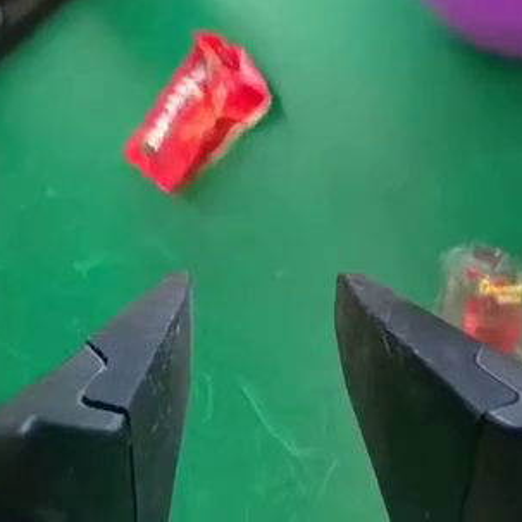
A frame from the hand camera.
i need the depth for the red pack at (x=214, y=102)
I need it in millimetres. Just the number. 272
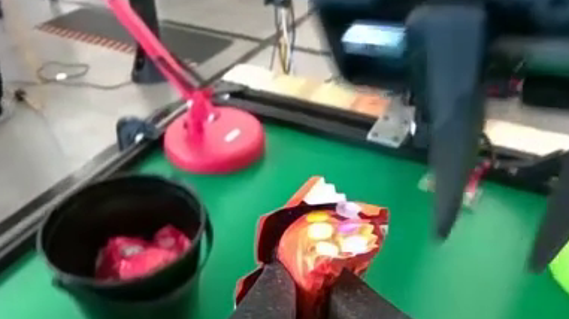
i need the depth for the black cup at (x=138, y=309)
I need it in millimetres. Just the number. 403
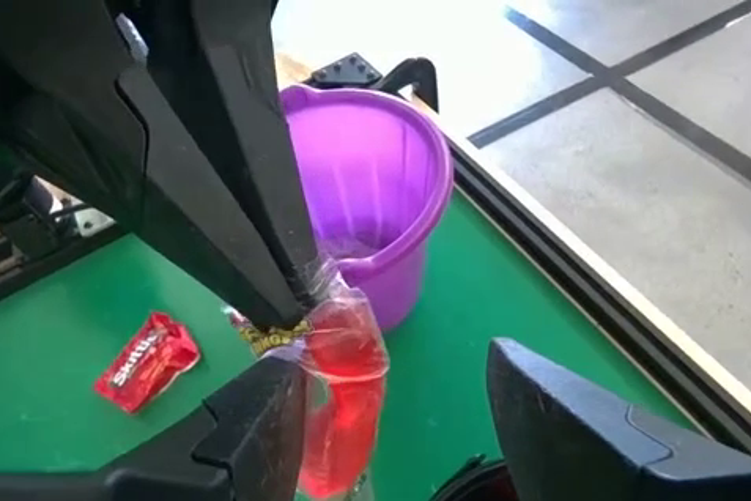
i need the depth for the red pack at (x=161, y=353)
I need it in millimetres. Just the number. 409
